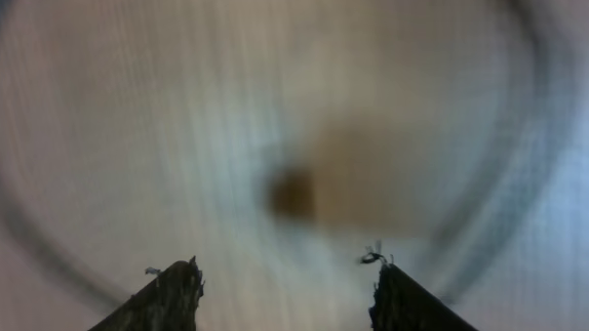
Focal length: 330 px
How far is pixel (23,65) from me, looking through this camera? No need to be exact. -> Approx. 15 cm.
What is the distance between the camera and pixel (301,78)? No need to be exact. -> Approx. 13 cm.
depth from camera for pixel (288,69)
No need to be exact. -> Approx. 13 cm.
